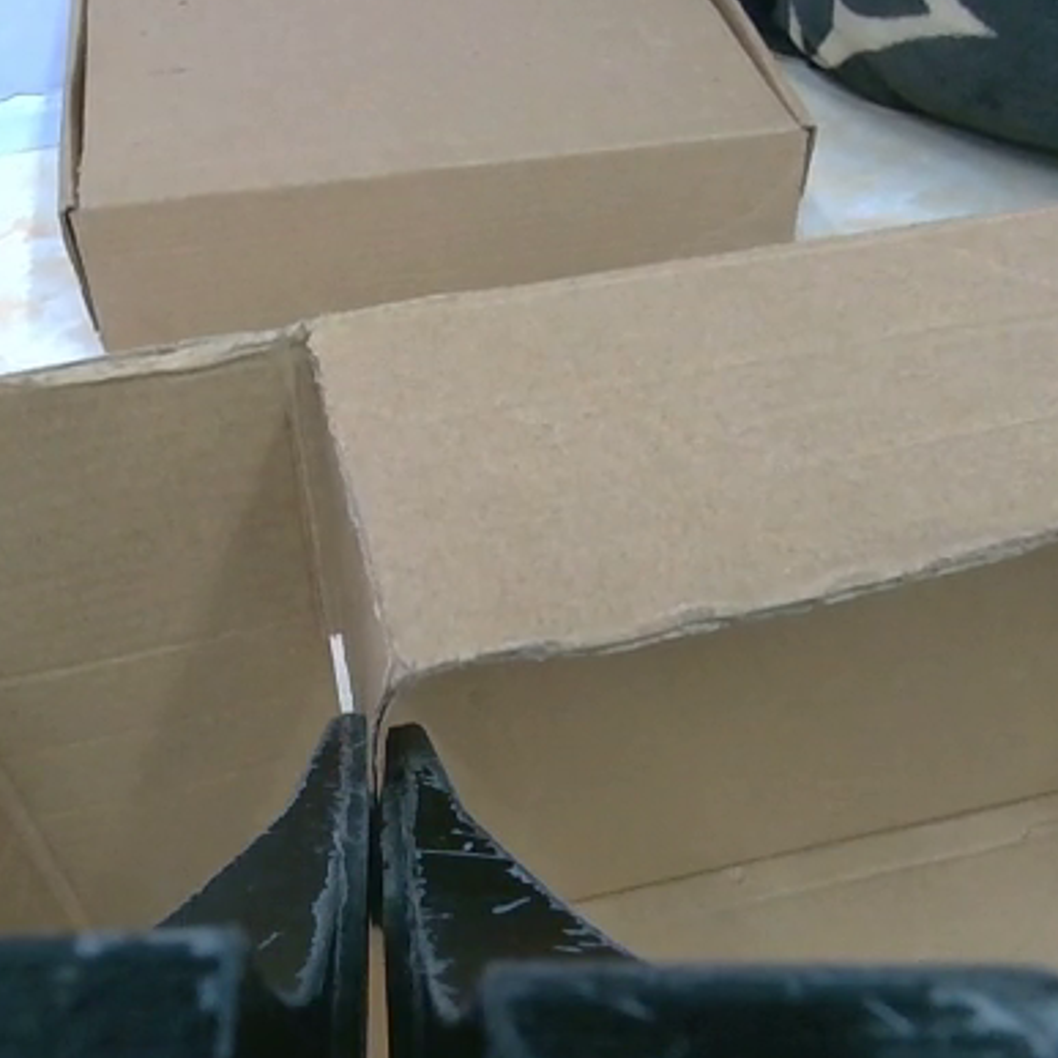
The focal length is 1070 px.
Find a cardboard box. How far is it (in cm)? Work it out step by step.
Position in the image: (307, 135)
Endpoints: (60, 165), (779, 75)
Size in the image = √((779 − 60)² + (165 − 75)²) = 725 px
True size ≈ 26.3 cm
Distance = focal length × true size / size in the image = 1070 × 26.3 / 725 = 38.8 cm
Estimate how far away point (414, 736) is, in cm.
14.0
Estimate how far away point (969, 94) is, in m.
0.432
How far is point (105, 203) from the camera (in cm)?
35.5
